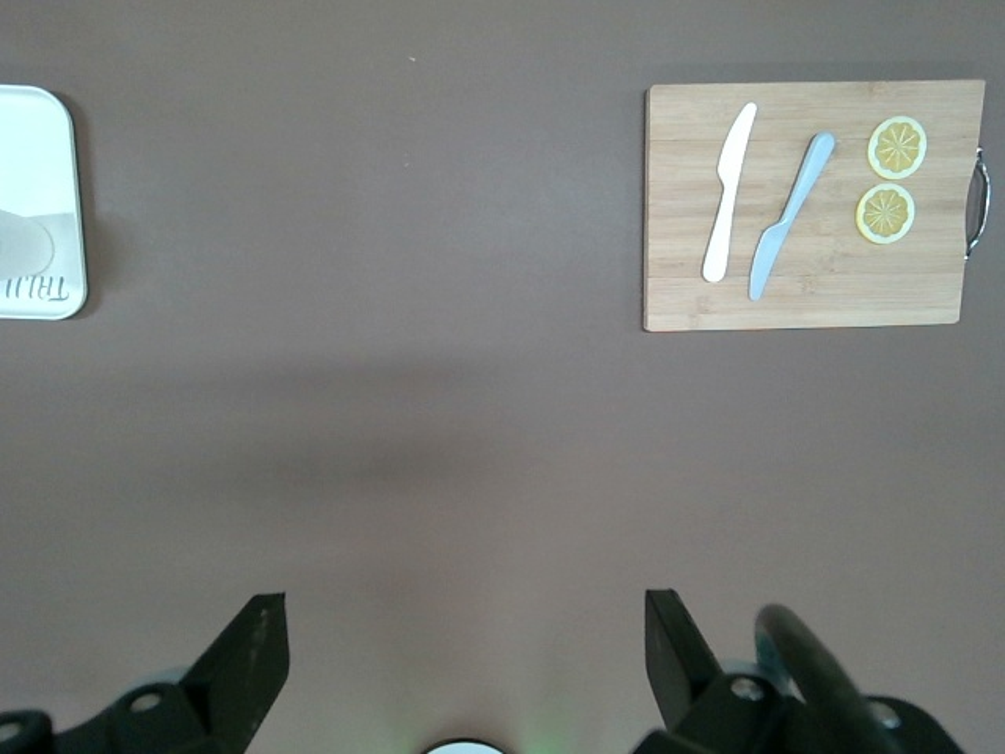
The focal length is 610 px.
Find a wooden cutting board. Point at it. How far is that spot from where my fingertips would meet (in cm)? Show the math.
Where the fingertips would meet: pixel (465, 600), depth ≈ 16.4 cm
Wooden cutting board: pixel (833, 278), depth ≈ 62.1 cm
Ahead = object depth − fingertip depth = 62.1 − 16.4 = 45.7 cm
Right of the fingertips ≈ 34.7 cm
Down from the fingertips ≈ -16.3 cm
Straight-line distance = √(ahead² + right² + down²) = √(45.7² + 34.7² + (-16.3)²) = 59.7 cm
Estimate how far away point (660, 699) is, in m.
0.132
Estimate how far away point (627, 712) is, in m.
0.709
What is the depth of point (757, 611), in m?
0.691
